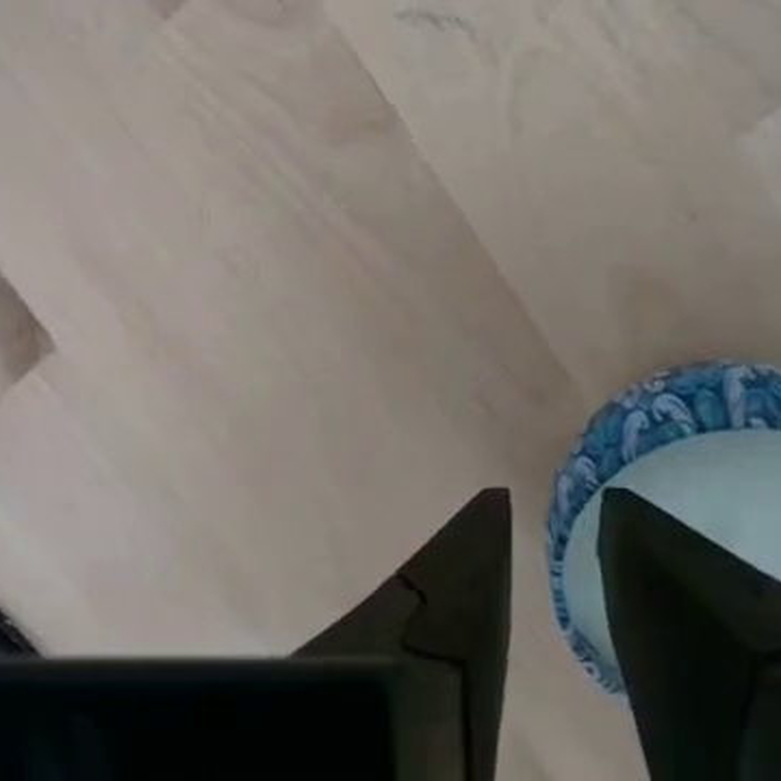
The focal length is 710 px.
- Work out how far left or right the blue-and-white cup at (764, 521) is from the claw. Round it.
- 0.03 m to the right, more or less.
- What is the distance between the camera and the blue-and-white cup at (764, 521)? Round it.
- It's 0.11 m away.
